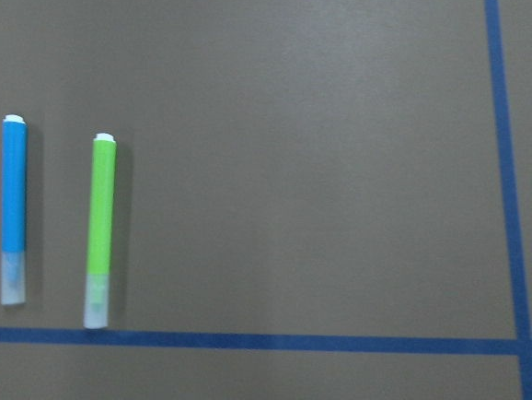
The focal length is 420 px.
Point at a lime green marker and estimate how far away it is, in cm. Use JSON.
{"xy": [103, 146], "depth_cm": 30.5}
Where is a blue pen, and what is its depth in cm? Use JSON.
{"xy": [13, 125], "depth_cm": 31.1}
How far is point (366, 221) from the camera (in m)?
0.299
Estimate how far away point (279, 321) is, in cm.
29.2
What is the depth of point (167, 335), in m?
0.294
